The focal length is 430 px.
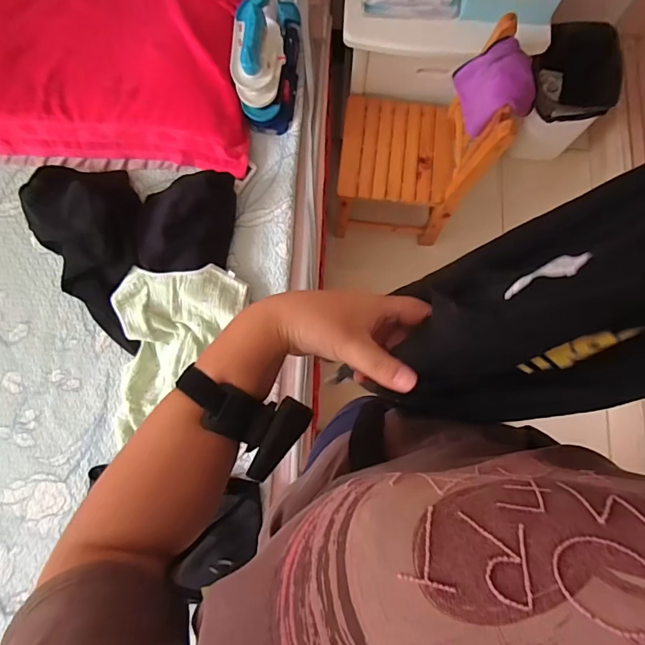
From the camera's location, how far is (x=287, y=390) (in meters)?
0.92

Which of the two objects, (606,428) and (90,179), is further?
(606,428)

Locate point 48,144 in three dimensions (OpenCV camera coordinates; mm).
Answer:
(-627, -405, 994)

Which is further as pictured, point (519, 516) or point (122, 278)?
point (122, 278)

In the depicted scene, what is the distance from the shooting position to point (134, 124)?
958 mm

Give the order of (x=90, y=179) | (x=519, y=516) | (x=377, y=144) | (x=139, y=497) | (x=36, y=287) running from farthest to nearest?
(x=377, y=144) > (x=36, y=287) > (x=90, y=179) > (x=139, y=497) > (x=519, y=516)

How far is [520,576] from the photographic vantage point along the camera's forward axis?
0.501 feet

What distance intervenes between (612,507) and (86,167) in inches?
45.62

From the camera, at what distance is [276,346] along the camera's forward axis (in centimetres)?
33.8

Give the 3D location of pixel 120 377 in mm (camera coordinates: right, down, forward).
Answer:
(-445, 122, 943)

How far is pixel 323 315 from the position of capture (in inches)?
12.79

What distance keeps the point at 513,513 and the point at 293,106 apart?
1.05 meters

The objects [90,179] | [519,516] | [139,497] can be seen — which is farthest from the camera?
[90,179]

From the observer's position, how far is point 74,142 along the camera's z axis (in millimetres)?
995

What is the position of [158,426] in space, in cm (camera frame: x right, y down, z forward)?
(-12.2, 7.8, 31.7)

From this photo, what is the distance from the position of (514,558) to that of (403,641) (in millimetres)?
51

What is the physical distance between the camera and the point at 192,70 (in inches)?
37.17

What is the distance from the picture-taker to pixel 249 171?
100.0 centimetres

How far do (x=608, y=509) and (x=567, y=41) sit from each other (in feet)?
4.50

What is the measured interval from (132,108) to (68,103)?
149 mm

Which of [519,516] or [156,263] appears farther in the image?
[156,263]

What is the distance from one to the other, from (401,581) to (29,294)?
3.551 ft

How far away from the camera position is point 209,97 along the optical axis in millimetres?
954
